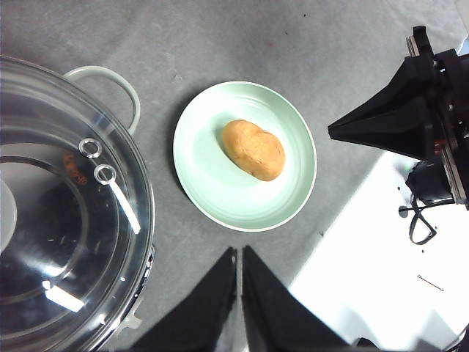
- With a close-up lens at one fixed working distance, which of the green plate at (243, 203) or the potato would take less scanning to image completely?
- the potato
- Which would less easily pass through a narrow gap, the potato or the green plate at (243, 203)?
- the green plate
